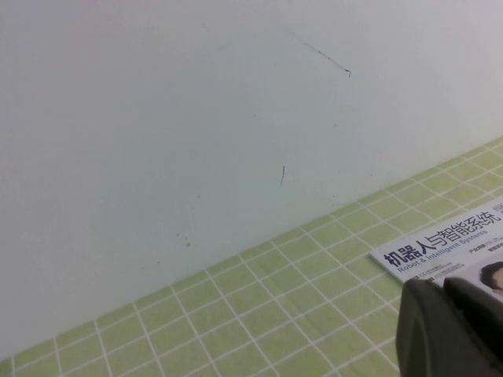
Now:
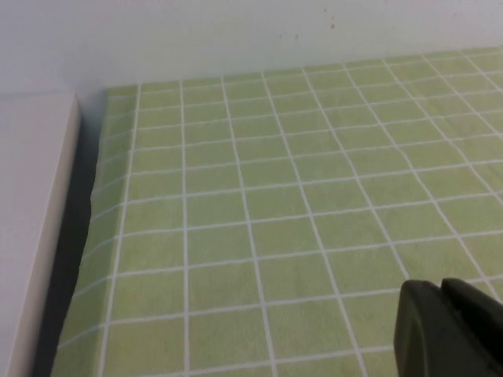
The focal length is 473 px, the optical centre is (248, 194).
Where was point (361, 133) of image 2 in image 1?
[238, 358]
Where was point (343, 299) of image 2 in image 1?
out of view
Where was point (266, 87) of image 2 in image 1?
[141, 322]
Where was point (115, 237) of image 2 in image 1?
out of view
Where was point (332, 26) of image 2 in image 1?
[187, 245]
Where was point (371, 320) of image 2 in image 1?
out of view
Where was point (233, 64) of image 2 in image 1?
[103, 305]
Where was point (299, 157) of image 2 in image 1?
out of view
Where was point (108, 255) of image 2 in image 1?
out of view
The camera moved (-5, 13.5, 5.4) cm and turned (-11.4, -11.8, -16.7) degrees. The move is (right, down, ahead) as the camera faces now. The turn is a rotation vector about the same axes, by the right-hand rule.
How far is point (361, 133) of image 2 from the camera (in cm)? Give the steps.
In image 1: (238, 358)
Lens distortion: small
Corrected for the turn = (238, 358) rotated by (11.4, 11.8, 16.7) degrees = (302, 265)
Parallax in y = 265 - 133 = 132 px
Pixels from centre = 265 - 194 = 71 px
Depth = (focal length * move down - pixels from centre * move ahead) / parallax = (473 * 13.5 - 71 * 5.4) / 132 = (6385.5 - 383.4) / 132 = 6002.1 / 132 = 45.5 cm
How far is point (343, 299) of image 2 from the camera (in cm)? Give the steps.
In image 1: out of view, so can't triangulate
Depth ≈ 30.6 cm
